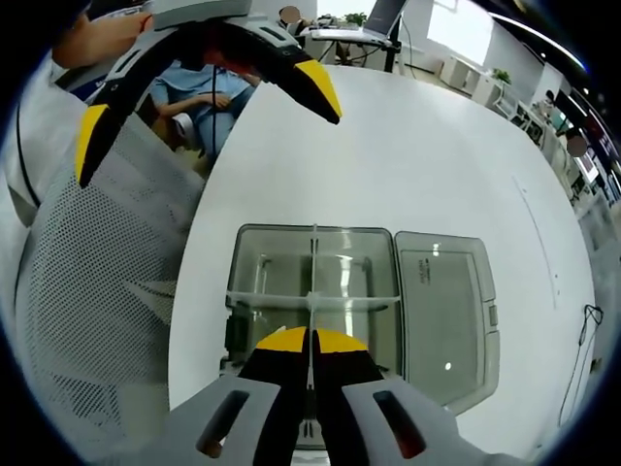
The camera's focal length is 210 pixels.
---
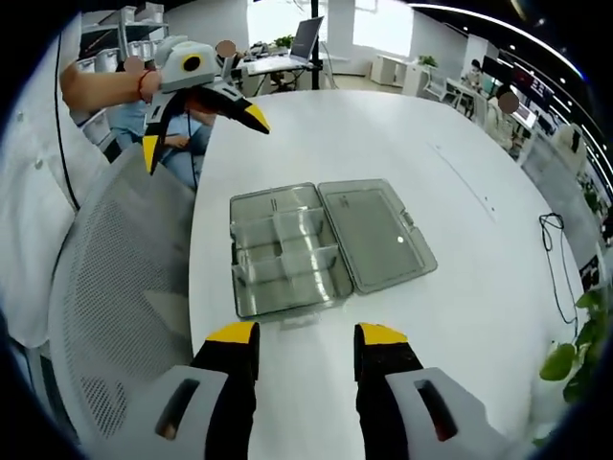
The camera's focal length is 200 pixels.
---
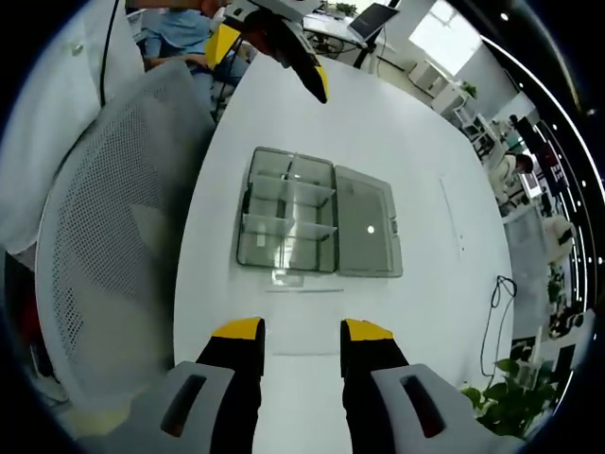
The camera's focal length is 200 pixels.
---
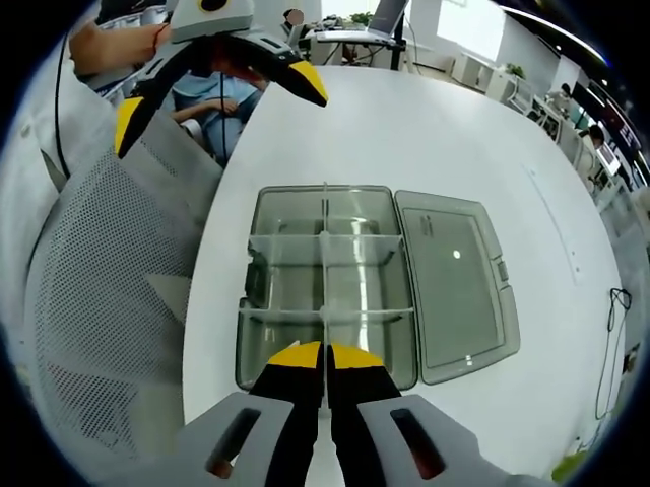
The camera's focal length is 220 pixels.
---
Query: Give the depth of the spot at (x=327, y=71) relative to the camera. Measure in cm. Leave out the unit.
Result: 46.9
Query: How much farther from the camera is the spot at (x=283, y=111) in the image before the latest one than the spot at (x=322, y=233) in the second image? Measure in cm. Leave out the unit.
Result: 9.6
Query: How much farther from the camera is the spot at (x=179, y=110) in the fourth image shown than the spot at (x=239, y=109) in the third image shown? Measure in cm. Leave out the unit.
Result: 37.1
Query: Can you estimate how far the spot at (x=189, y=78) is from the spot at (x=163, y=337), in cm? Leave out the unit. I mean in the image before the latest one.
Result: 36.4
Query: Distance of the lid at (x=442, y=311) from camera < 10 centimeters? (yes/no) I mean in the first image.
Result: no
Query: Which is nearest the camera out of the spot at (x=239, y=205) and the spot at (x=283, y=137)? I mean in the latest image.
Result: spot at (x=239, y=205)
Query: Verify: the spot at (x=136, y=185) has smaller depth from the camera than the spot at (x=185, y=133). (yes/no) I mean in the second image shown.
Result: yes
